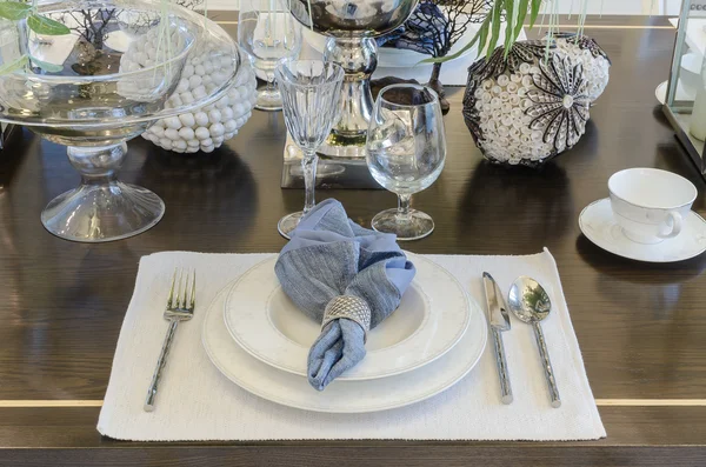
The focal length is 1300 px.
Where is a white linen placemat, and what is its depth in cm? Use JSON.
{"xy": [264, 419], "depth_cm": 122.0}
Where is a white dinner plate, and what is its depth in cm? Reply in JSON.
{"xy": [340, 389], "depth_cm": 122.6}
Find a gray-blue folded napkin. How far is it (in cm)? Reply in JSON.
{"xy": [340, 284], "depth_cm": 133.2}
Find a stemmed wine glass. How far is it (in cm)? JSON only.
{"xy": [307, 117], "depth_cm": 145.9}
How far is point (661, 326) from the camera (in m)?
1.356
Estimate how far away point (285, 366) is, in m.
1.223
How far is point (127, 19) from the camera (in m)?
1.595
